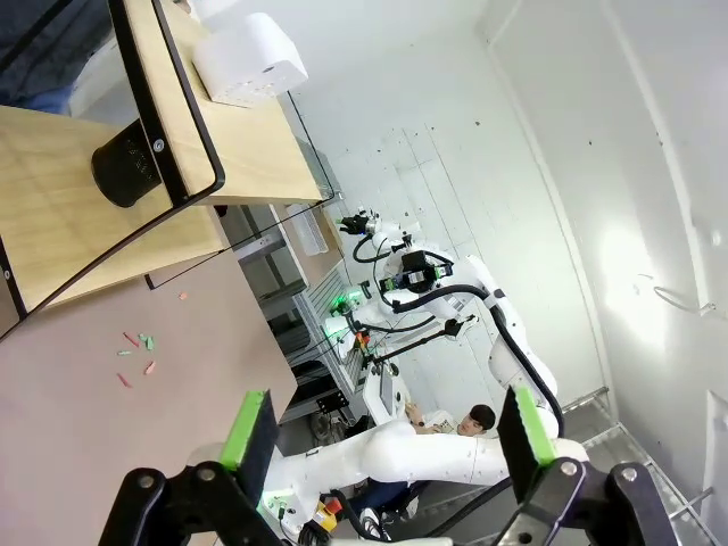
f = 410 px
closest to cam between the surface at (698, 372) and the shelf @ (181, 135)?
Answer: shelf @ (181, 135)
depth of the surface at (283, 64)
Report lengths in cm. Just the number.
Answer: 28.8
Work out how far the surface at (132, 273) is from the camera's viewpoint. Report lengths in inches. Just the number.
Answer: 15.4
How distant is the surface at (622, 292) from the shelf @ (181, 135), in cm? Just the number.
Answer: 331.7
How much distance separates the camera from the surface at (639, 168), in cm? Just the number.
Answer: 194.7
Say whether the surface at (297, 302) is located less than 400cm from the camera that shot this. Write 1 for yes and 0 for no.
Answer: 1
